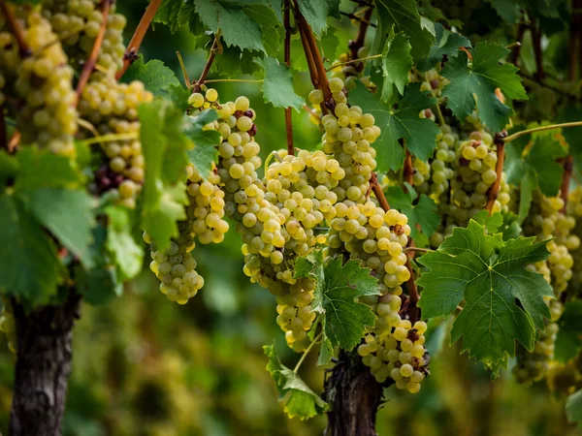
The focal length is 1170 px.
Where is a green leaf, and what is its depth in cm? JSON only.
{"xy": [487, 292], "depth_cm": 127.8}
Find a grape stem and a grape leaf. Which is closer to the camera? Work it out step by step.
Grape stem: at (314, 55), depth ≈ 128.6 cm
Grape leaf: at (163, 170), depth ≈ 100.7 cm
Compare the depths: 100.7 < 128.6
Closer to the camera: grape leaf
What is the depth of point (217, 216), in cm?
113.8
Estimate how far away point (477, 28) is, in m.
1.584
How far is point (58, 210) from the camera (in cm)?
94.1
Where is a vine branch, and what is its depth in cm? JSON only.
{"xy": [498, 170], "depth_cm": 138.8}
